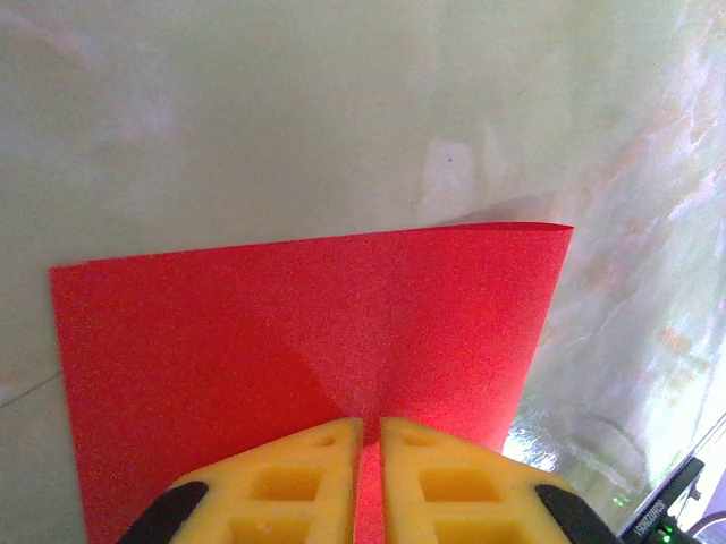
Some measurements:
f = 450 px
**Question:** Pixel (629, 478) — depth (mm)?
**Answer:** 272 mm

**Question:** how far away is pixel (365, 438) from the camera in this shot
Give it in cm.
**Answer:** 9.0 cm

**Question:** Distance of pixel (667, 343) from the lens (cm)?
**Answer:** 21.6 cm

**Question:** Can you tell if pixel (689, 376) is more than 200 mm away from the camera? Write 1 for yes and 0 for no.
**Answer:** 1

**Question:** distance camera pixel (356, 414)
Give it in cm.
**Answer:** 8.8 cm

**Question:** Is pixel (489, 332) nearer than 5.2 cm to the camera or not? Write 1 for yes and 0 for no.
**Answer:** 0

